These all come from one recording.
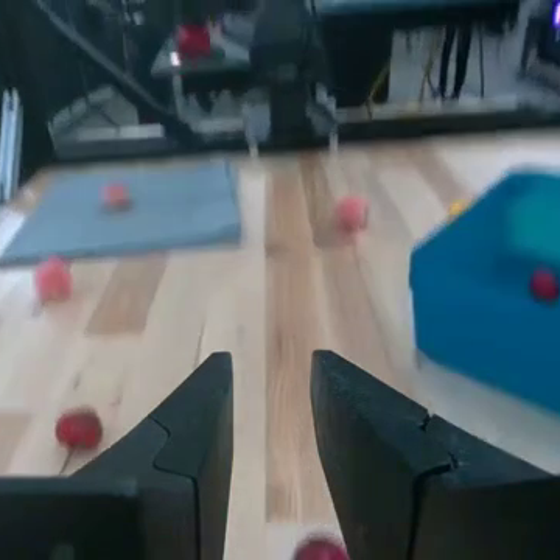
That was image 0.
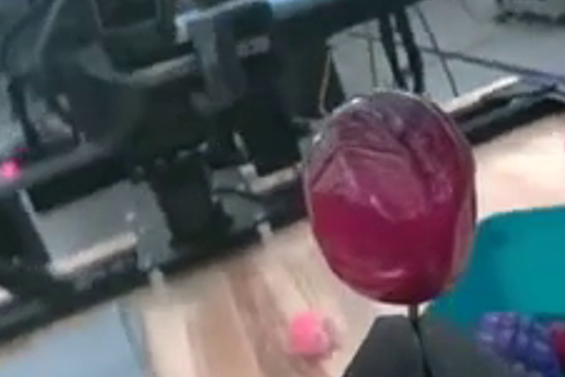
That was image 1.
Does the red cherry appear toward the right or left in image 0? left
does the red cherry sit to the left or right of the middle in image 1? right
